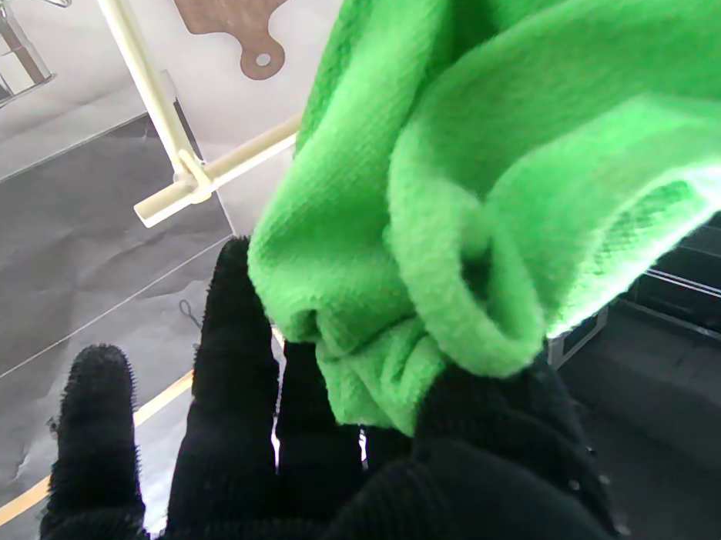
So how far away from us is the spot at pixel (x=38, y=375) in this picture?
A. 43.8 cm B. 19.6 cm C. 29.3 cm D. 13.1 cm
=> A
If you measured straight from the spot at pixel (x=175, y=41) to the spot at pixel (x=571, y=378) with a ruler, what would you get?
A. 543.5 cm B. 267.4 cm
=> B
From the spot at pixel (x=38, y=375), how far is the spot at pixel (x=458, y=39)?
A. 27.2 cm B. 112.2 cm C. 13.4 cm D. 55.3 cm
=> D
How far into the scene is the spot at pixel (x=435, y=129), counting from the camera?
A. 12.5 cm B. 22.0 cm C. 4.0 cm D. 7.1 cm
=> D
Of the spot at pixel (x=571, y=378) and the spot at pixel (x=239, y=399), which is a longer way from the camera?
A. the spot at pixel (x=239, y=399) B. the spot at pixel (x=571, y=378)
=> B
